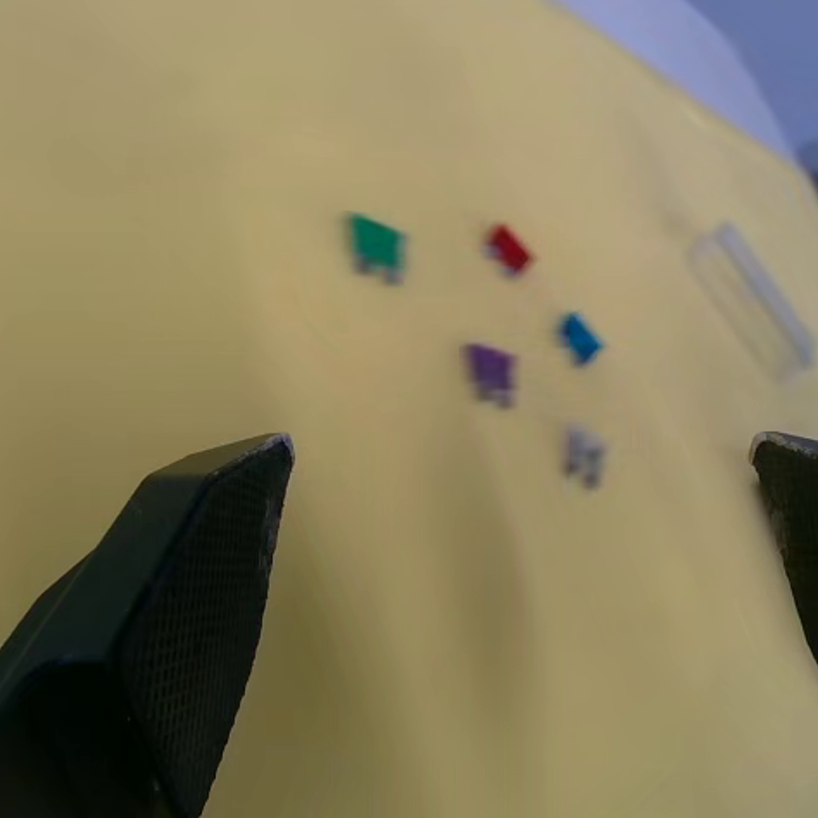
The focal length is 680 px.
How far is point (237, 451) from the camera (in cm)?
8.6
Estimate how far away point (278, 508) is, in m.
0.10
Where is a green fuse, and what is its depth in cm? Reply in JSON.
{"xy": [380, 244], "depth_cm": 20.8}
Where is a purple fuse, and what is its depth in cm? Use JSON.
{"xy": [490, 364], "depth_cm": 22.0}
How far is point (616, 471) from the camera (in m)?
0.24
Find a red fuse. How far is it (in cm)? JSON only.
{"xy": [503, 244], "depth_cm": 25.5}
